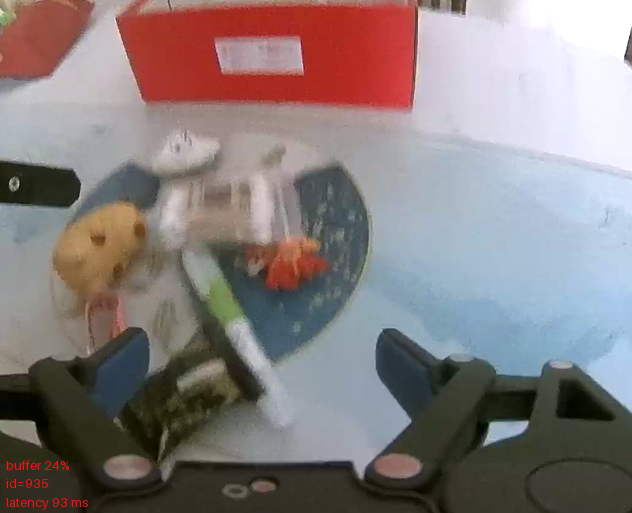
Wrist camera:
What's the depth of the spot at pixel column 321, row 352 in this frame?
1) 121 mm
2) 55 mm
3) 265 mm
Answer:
3
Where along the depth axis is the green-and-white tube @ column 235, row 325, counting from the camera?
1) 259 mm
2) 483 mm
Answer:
1
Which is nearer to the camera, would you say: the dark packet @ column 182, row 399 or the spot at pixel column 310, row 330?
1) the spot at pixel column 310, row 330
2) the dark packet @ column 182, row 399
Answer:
2
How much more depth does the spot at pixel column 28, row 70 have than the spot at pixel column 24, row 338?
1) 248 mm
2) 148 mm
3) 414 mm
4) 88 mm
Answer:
1
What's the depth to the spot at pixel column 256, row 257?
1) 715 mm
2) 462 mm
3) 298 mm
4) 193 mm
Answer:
3
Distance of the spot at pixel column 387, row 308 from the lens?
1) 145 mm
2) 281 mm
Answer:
2
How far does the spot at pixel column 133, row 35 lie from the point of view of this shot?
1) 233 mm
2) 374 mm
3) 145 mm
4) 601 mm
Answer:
2
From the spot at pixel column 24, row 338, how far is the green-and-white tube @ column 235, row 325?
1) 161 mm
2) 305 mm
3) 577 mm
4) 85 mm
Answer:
1
